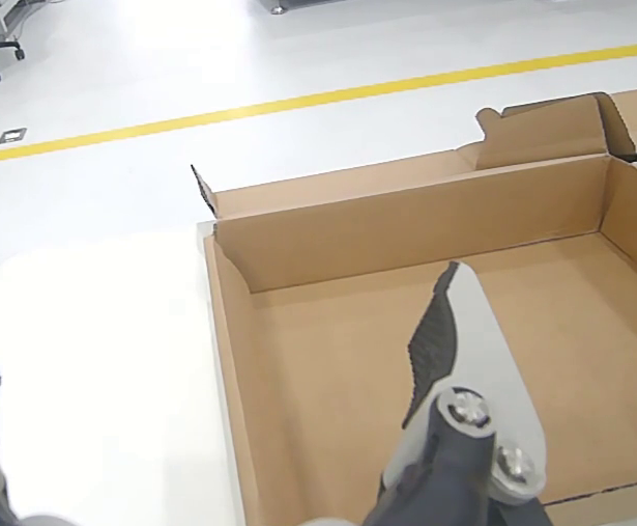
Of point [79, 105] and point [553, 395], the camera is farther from point [79, 105].
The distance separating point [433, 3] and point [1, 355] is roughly 300 centimetres.
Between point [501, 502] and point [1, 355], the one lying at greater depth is point [1, 355].
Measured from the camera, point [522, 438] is 9 centimetres away.
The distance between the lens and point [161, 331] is 39 centimetres.
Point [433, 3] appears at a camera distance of 282 centimetres.
